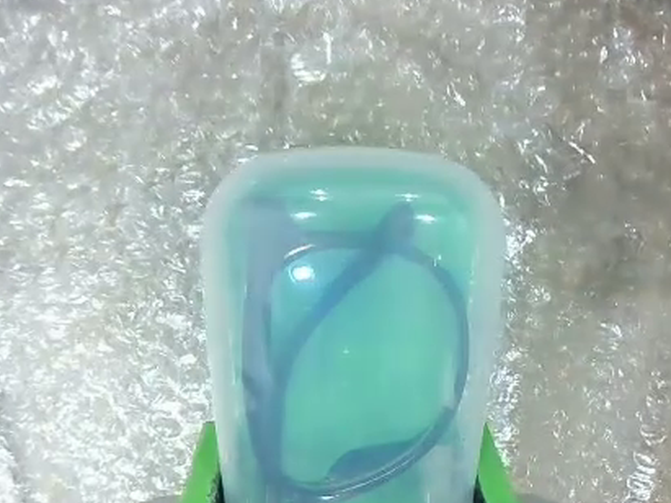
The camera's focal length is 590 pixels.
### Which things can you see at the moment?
A translucent case, glasses, shiny clear wrap, green gripper parts

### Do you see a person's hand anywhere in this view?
No, no hand is visible.

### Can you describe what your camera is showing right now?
I'm looking down at a translucent, rounded case with a blue-green tint, and a pair of glasses can be made out inside it. It is in front of a shiny, crinkled clear wrap that fills the background. Bits of bright green show at the bottom edge, on either side of the case.

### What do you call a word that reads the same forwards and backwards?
A palindrome

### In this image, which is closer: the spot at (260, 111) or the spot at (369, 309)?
spot at (369, 309)

